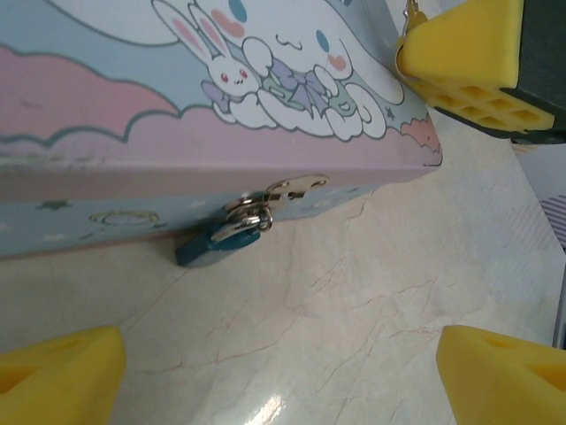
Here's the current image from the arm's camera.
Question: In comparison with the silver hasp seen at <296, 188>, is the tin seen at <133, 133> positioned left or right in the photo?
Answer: left

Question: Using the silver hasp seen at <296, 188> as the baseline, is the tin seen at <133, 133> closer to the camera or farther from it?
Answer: closer

